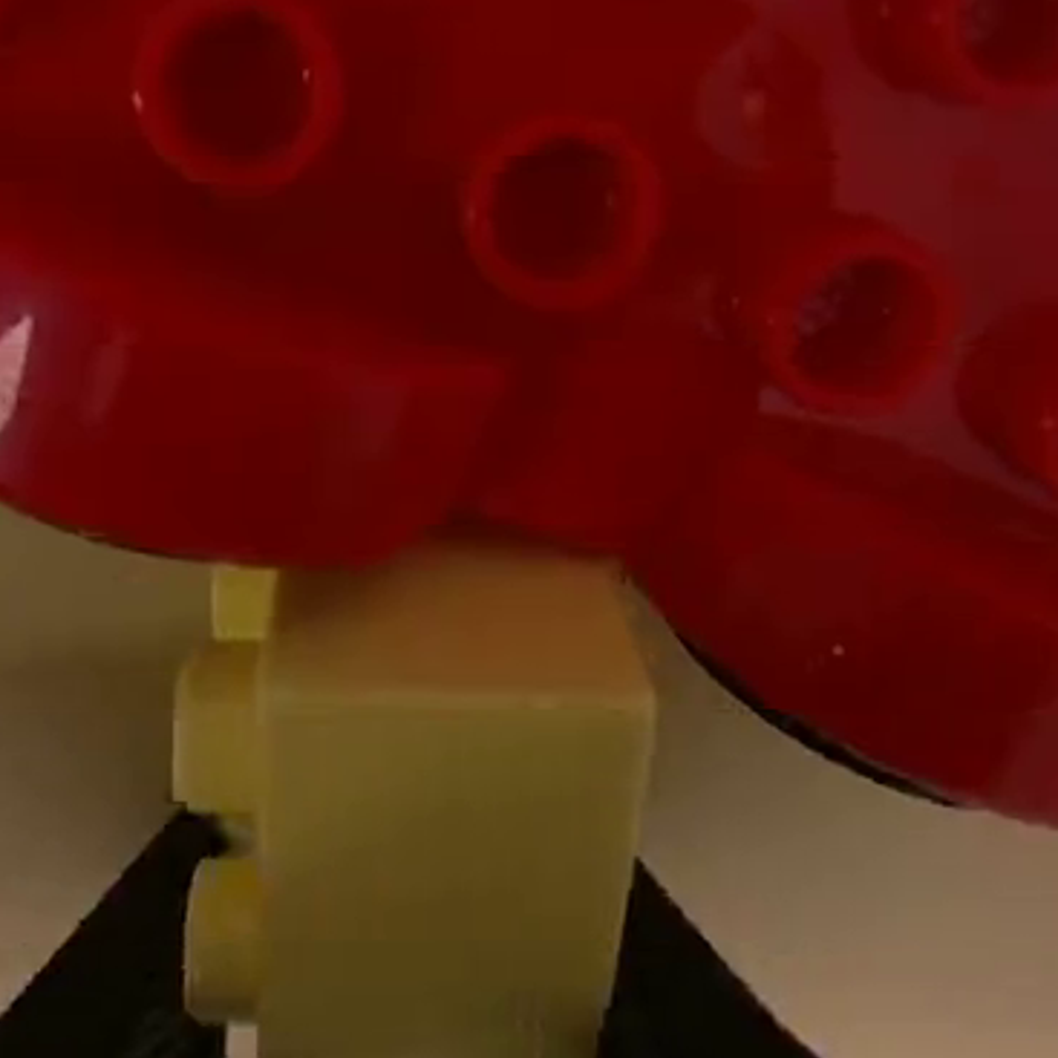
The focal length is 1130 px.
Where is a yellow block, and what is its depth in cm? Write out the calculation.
Position in the image: (428, 748)
Edge pixels: (246, 836), (635, 836)
Span in the image = 635 - 246 = 389 px
Real span ~ 2.1 cm
Distance from the camera = focal length * real span / span in the image = 1130 * 2.1 / 389 = 6.1 cm
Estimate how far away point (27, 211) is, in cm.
5.0
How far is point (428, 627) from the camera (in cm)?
6.3
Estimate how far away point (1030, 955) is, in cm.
10.5
